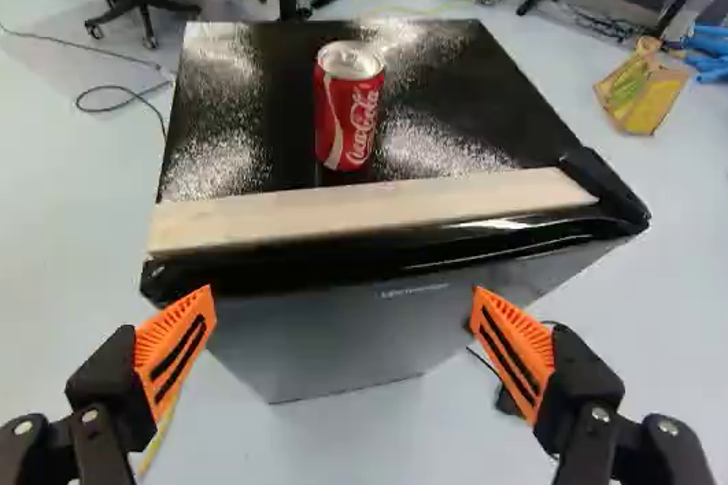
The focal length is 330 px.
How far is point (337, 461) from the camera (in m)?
0.842
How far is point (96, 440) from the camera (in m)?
0.097
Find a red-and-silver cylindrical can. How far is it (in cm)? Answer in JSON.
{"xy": [346, 110], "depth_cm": 27.4}
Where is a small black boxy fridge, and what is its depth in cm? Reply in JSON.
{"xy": [329, 219], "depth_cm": 29.9}
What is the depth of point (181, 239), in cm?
27.9
